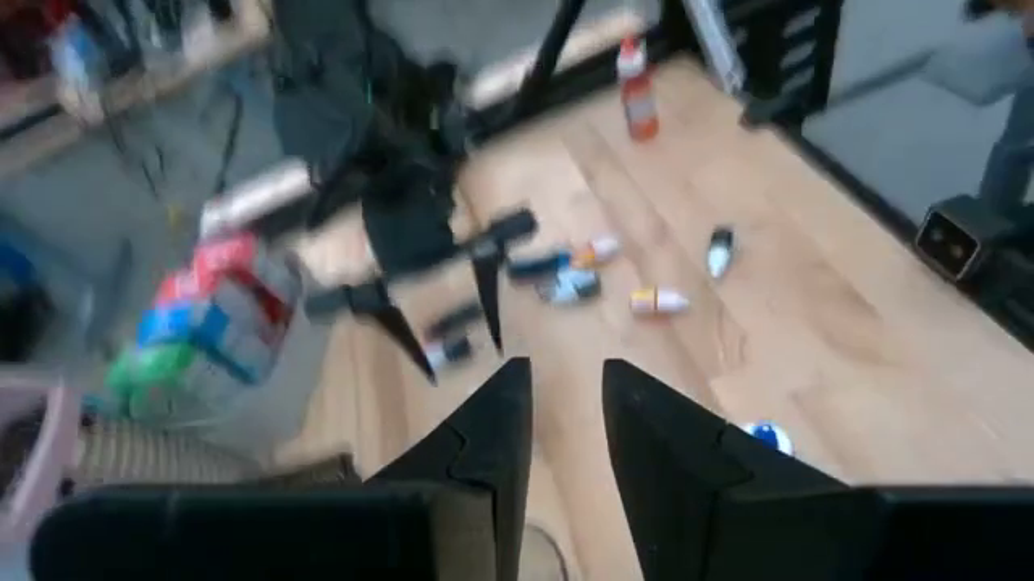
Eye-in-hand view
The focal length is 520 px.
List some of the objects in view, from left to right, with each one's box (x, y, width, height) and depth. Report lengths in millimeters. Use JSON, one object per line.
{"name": "pink plastic basket", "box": [0, 368, 82, 179], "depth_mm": 358}
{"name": "small white orange bottle", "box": [570, 236, 50, 34], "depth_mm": 518}
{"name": "small white orange bottle", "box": [617, 37, 42, 103], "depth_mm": 566}
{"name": "small white orange bottle", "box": [630, 287, 60, 28], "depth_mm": 450}

